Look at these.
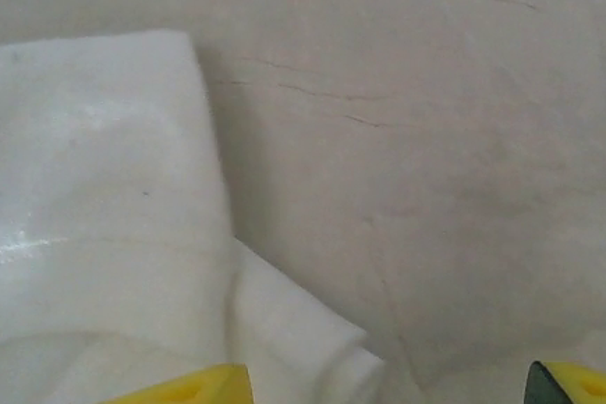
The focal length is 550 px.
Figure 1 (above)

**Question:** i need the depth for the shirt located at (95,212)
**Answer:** ~12.9 centimetres

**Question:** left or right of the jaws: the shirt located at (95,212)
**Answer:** left

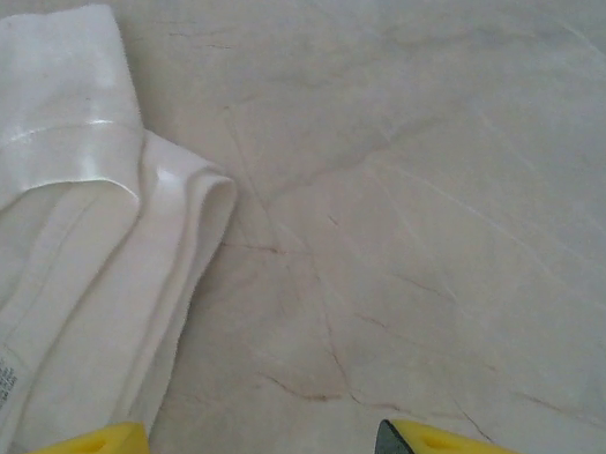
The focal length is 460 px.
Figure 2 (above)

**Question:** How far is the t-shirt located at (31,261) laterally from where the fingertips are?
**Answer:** left: 9.2 centimetres

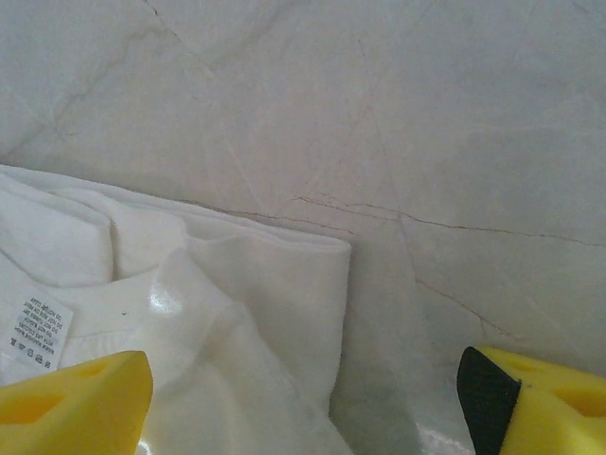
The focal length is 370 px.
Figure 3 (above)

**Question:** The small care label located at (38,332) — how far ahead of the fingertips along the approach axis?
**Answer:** ~4.2 centimetres

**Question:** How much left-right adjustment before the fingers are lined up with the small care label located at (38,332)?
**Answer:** left: 10.2 centimetres

